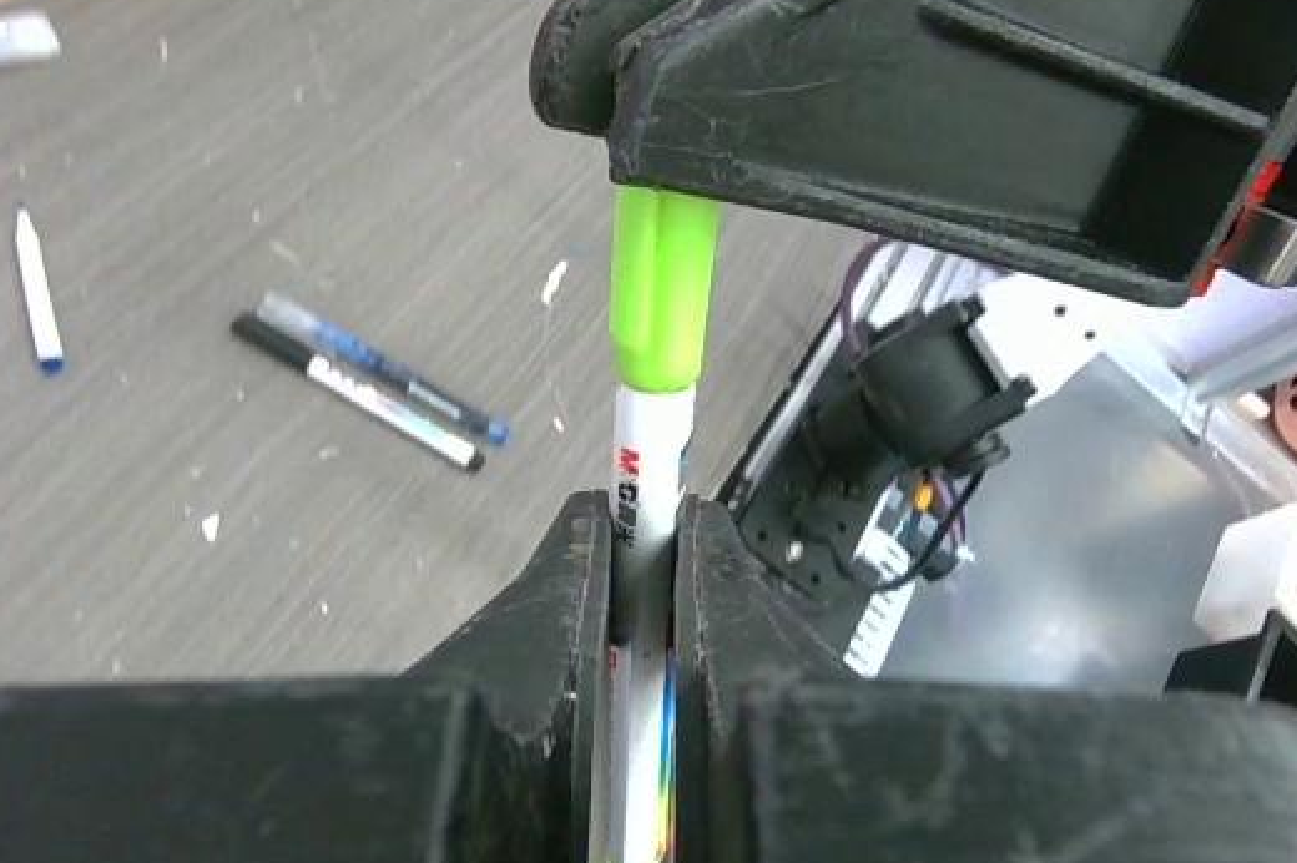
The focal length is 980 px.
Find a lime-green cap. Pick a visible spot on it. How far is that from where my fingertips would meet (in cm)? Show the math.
Where the fingertips would meet: pixel (634, 517), depth ≈ 14.9 cm
Lime-green cap: pixel (662, 265), depth ≈ 10.7 cm
Forward = object depth − fingertip depth = 10.7 − 14.9 = -4.2 cm
Right of the fingertips ≈ 0.4 cm
Down from the fingertips ≈ -3.2 cm
Straight-line distance = √(forward² + right² + down²) = √((-4.2)² + 0.4² + (-3.2)²) = 5.3 cm
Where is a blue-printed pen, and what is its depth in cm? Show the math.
Position in the image: (280, 313)
Edge pixels: (262, 301), (508, 438)
Size in pixels = √((508 − 262)² + (438 − 301)²) = 282 px
Actual size ≈ 14.2 cm
Distance from the camera = focal length × actual size / size in pixels = 980 × 14.2 / 282 = 49.3 cm
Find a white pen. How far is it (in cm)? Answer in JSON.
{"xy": [31, 258], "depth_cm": 45.3}
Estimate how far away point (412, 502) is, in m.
0.489
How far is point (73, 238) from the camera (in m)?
0.469
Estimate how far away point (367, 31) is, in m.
0.597
